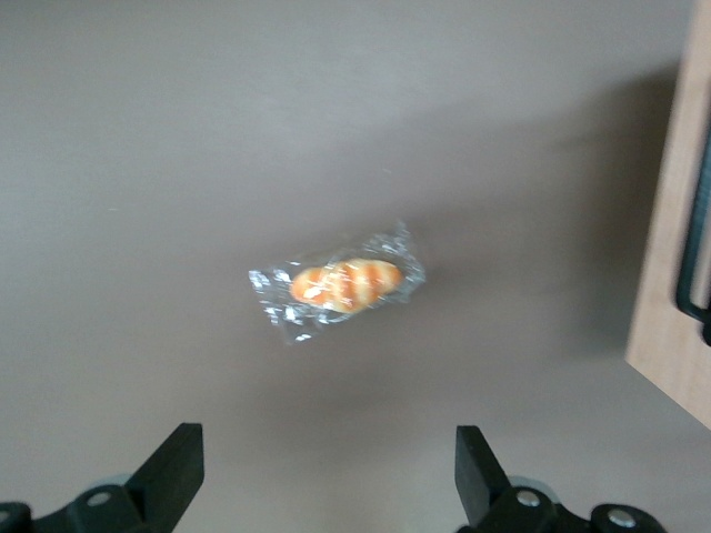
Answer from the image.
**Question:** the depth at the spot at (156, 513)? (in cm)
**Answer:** around 11.4cm

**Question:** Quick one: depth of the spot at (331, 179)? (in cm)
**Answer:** around 50.8cm

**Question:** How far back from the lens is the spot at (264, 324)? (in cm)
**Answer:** around 55.4cm

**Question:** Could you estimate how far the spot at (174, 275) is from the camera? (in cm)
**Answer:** around 54.0cm

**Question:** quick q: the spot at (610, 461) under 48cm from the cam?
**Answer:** no

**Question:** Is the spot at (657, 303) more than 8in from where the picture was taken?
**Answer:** yes

